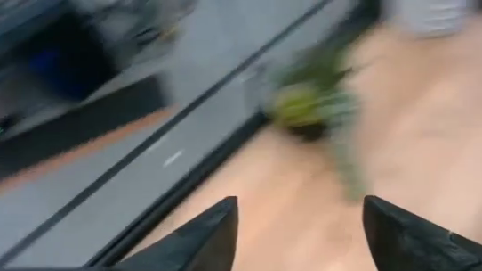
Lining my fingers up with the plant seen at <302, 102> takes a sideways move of 0.022m to the right.
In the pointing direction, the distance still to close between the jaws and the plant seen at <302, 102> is 0.264m.
